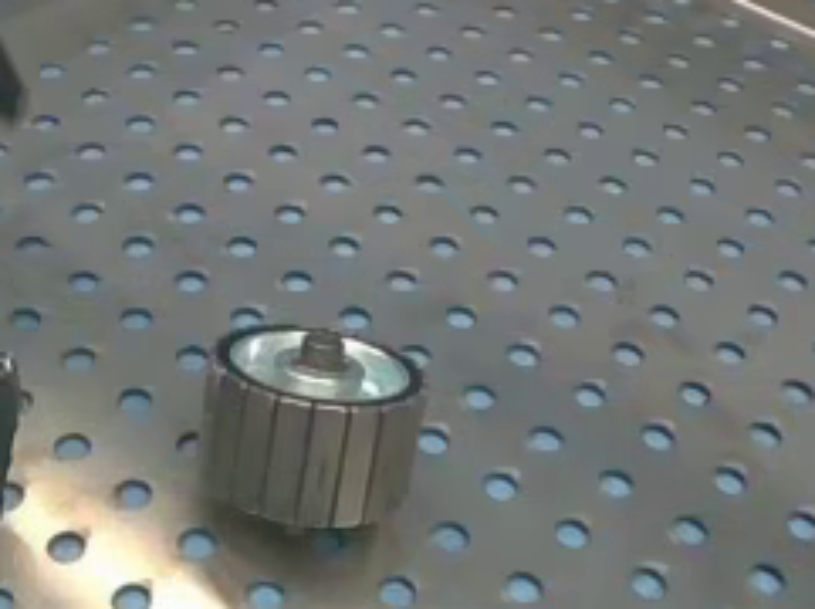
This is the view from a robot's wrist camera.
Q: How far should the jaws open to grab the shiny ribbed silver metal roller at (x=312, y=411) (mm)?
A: 35 mm
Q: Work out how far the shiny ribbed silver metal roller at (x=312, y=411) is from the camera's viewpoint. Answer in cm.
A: 21.5 cm
